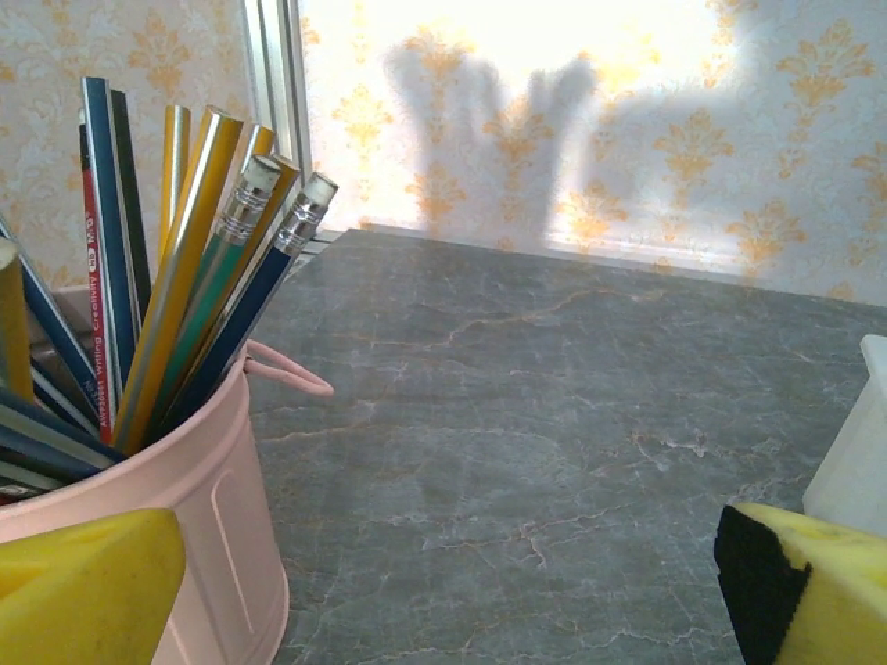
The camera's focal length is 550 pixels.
Operator: Forward gap along the tool axis between gripper tips and the tray at pixel (853, 464)?
A: 98 mm B: 46 mm
Robot: A
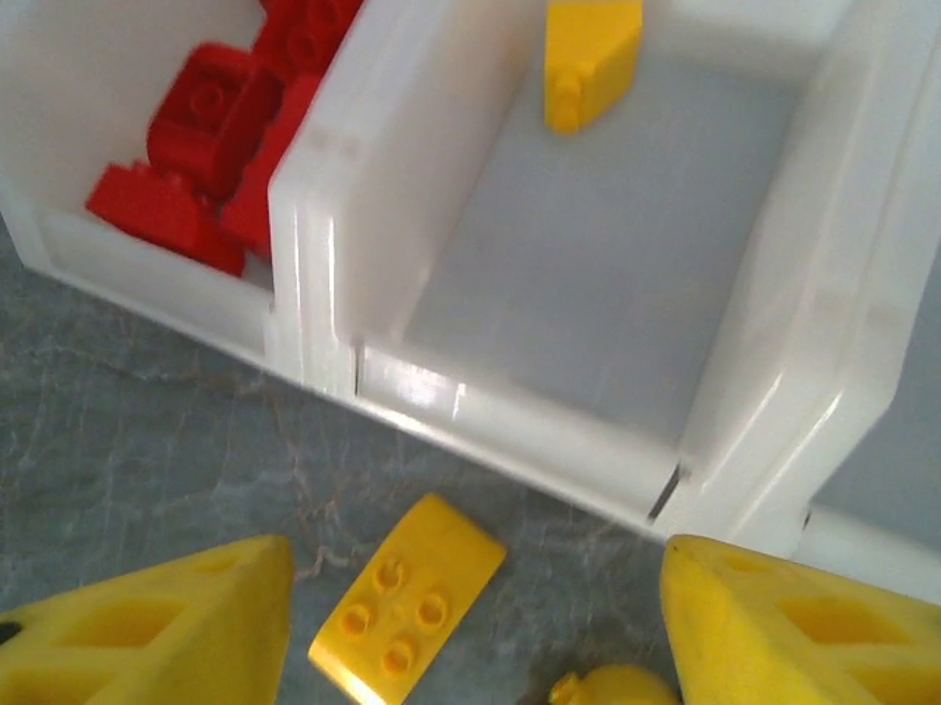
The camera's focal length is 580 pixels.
Operator: Forward gap along the tool axis between gripper tips and the yellow lego at pixel (409, 595)?
A: 50 mm B: 97 mm
Robot: A
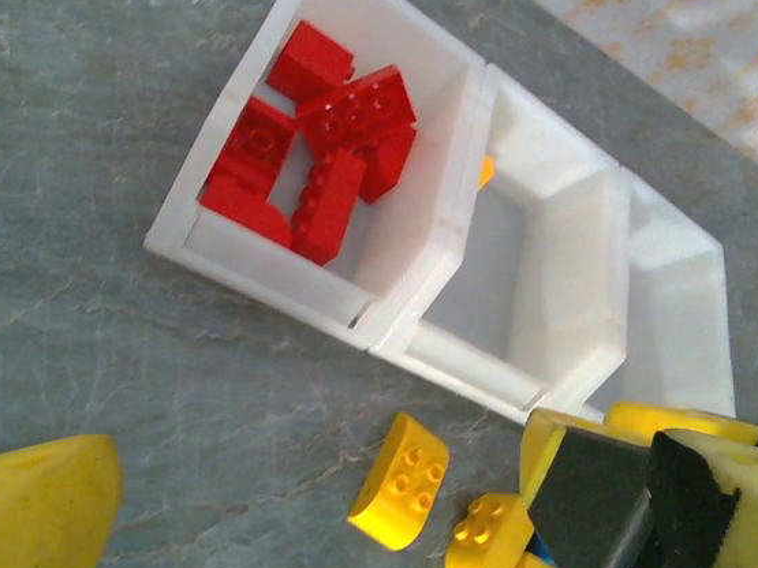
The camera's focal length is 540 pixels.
Operator: Forward gap along the tool axis between gripper tips and the yellow lego at pixel (400, 481)?
A: 1276 mm B: 127 mm C: 274 mm D: 591 mm
Robot: B
